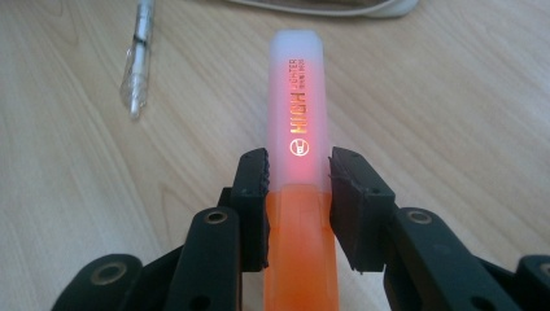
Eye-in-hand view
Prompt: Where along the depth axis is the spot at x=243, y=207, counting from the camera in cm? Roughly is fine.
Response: 7

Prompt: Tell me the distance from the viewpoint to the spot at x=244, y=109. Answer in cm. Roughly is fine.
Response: 17

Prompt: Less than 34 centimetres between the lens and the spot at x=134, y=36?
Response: Yes.

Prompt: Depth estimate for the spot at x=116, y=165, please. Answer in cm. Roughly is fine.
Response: 16

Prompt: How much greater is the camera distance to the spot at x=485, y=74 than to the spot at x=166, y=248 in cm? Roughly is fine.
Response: 4

